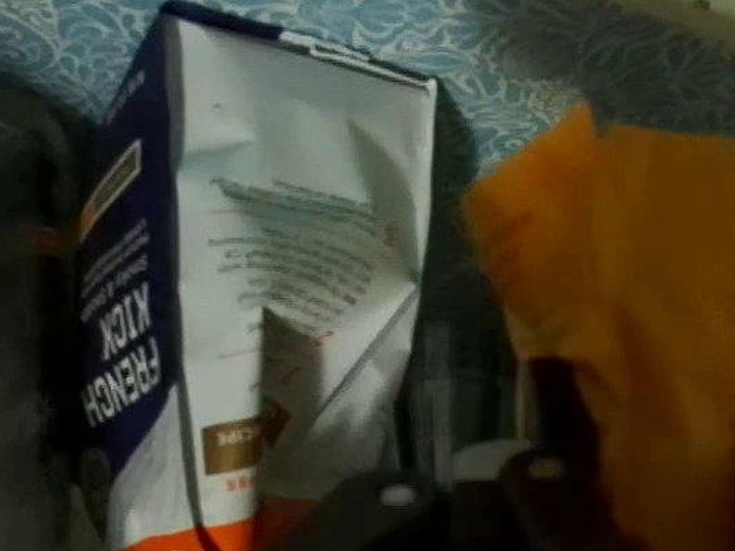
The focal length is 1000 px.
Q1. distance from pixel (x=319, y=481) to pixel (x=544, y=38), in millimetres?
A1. 120 mm

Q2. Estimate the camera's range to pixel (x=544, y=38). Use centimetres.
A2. 24.6 cm

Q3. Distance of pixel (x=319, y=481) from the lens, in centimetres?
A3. 23.4 cm

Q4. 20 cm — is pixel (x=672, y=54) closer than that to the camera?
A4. nope

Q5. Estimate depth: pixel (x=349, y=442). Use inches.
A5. 9.4 in

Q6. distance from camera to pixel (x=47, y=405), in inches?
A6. 10.0 in

